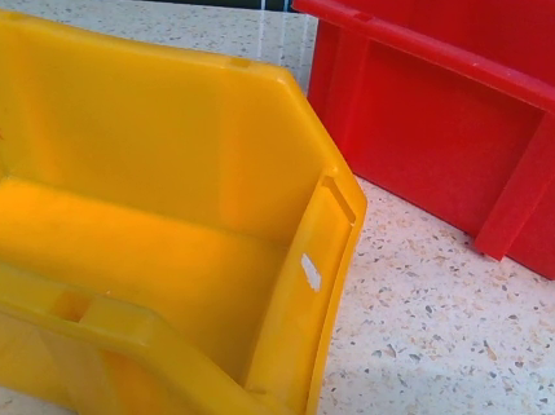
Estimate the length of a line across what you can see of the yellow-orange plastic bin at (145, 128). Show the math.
True size ~ 12.8 cm
Opposite edges: (50, 401), (124, 40)
Apparent size = sqrt((124 - 50)**2 + (401 - 40)**2) = 369 px
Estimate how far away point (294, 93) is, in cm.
17.3
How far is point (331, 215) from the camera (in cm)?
18.6
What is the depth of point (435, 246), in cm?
23.6
